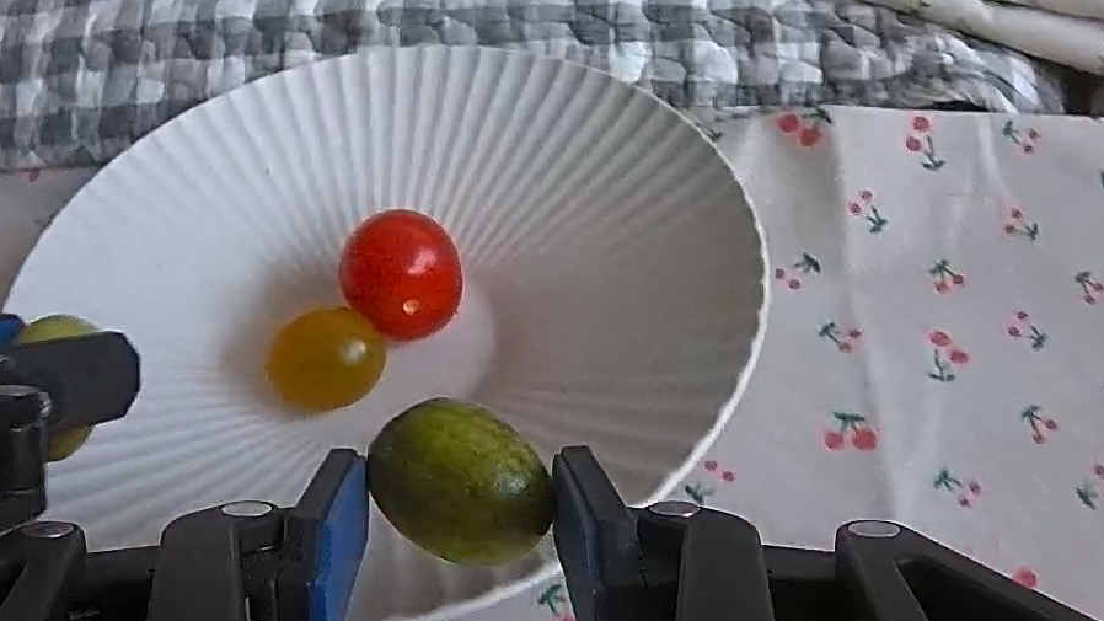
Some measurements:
the red tomato camera depth ... 249 mm.
real distance the green oval fruit near [457, 483] to the red tomato near [396, 267] ... 124 mm.
the red tomato real width ... 36 mm.
the white ribbed bowl vs the green oval fruit near [457, 483] closest ... The green oval fruit.
